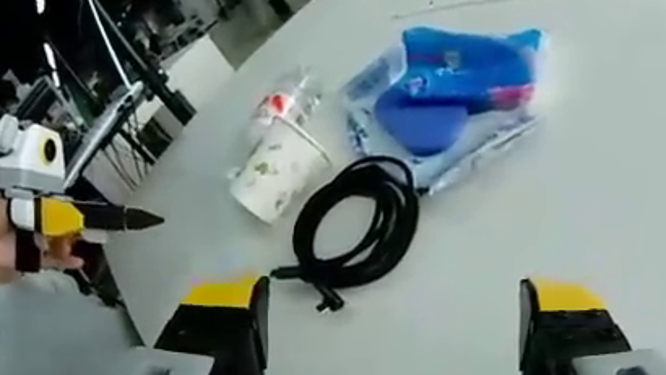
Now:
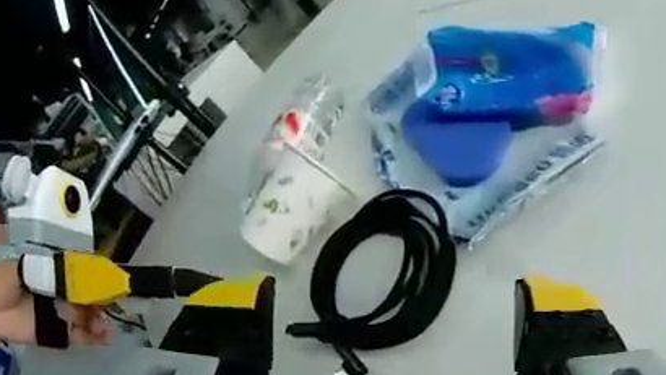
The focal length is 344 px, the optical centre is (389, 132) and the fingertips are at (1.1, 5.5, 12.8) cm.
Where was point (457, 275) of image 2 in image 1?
[420, 219]
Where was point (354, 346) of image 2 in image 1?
[333, 285]
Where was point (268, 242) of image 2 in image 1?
[256, 201]
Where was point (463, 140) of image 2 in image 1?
[427, 120]
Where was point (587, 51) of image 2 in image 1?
[533, 52]
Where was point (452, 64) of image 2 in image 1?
[421, 59]
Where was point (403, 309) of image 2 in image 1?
[374, 251]
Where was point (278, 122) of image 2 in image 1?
[265, 103]
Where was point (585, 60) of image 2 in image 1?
[531, 60]
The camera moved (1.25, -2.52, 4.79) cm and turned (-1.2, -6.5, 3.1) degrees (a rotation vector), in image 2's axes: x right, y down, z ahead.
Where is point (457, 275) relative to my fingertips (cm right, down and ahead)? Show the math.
Match in image 1: (420, 219)
Lens distortion: too large to triangulate
Depth by eye ≈ 18.1 cm
Right of the camera ≈ 3.9 cm
Down from the camera ≈ 8.1 cm
From the fingertips = (right, down, depth) − fingertips = (3.9, 8.1, 18.1) − (1.1, 5.5, 12.8) = (2.8, 2.6, 5.3) cm
Between the fingers? no
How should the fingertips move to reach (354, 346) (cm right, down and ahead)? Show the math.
Match in image 1: (333, 285)
Lens distortion: too large to triangulate
Depth by eye ≈ 17.3 cm
Right of the camera ≈ -2.0 cm
Down from the camera ≈ 12.6 cm
From the fingertips = (right, down, depth) − fingertips = (-2.0, 12.6, 17.3) − (1.1, 5.5, 12.8) = (-3.1, 7.1, 4.5) cm
Between the fingers? no
